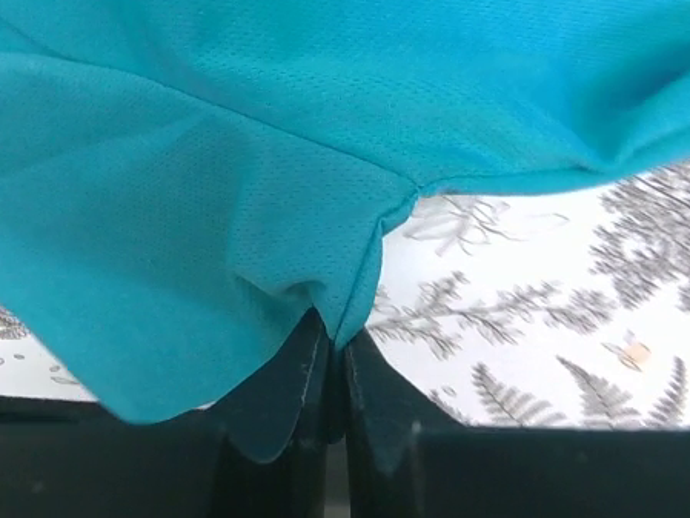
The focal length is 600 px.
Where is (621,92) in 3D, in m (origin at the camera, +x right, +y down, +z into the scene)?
(0.076, -0.045, 0.164)

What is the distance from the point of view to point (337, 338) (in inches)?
5.50

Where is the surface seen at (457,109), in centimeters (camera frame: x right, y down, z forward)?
(3.0, -3.9, 15.9)

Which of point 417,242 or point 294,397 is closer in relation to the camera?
point 294,397

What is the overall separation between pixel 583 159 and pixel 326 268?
0.077m

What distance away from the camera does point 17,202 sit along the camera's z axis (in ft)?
0.566

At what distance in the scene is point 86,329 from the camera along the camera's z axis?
0.192m

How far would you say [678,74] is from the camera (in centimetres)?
16.2

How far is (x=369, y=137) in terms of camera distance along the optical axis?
16.3cm

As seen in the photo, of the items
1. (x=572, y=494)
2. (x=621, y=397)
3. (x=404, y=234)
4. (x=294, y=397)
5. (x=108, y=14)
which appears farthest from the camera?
(x=621, y=397)

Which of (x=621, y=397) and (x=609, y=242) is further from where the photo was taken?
(x=621, y=397)

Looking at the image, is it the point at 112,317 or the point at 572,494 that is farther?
the point at 112,317

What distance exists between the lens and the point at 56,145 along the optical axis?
16.5 centimetres

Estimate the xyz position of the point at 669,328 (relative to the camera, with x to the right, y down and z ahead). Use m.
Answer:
(0.112, 0.024, 0.209)

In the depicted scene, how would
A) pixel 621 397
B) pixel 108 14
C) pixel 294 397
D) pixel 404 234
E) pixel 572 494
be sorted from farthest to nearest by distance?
pixel 621 397
pixel 404 234
pixel 108 14
pixel 294 397
pixel 572 494

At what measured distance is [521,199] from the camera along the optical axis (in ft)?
0.600

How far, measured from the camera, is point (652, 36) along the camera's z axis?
15.9 centimetres

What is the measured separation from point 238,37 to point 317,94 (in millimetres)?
25

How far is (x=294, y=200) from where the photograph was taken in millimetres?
165

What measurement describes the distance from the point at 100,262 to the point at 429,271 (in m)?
0.102

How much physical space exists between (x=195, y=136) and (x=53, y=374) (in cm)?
10.9

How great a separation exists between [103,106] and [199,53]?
30 millimetres

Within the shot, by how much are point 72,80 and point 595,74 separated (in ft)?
0.459
